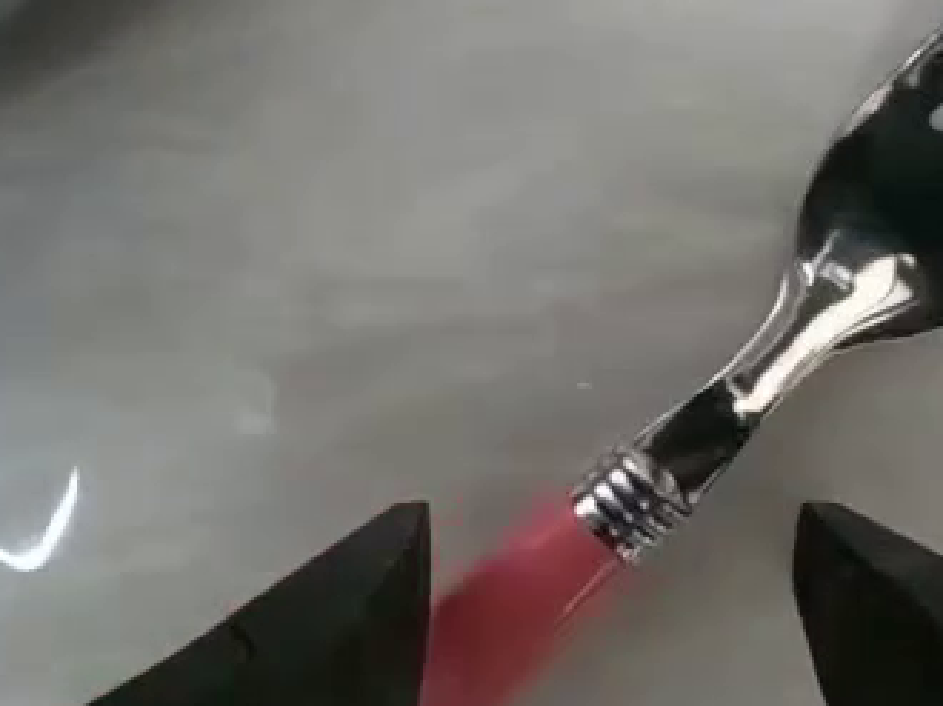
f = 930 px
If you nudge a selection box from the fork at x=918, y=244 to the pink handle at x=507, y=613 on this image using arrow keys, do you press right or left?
left
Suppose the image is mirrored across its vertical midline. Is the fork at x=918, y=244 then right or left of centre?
left
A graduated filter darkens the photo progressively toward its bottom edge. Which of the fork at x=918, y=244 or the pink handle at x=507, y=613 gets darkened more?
the pink handle
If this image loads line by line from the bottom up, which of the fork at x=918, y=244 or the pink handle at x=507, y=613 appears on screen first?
the pink handle
